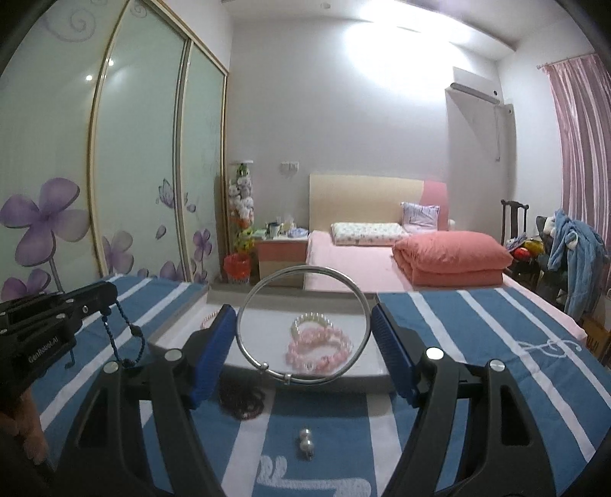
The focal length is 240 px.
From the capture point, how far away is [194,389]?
6.1 cm

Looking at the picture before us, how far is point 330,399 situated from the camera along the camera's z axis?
0.726ft

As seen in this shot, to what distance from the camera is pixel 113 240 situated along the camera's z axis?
88.2cm

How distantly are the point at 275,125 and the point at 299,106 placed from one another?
31.9 centimetres

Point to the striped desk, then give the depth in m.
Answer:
(477,337), 0.293 m

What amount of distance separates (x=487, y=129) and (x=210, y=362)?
3.302 meters

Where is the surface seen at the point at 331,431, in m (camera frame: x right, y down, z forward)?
(0.026, 0.179, 0.180)

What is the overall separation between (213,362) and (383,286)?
1208mm

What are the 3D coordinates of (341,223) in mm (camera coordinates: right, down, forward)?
(354, -249, 2200)

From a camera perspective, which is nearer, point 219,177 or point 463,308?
point 463,308

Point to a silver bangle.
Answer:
(304, 325)

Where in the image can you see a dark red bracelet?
(243, 400)

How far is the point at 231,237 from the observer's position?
7.646 feet

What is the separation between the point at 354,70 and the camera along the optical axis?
189.7cm

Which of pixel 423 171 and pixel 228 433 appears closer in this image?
pixel 228 433

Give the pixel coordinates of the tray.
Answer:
(241, 295)

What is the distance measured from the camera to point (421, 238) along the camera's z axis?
4.228ft

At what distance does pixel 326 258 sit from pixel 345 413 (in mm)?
1418

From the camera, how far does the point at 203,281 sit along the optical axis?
6.157 feet

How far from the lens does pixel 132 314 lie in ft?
1.167

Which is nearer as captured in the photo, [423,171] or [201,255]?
[201,255]
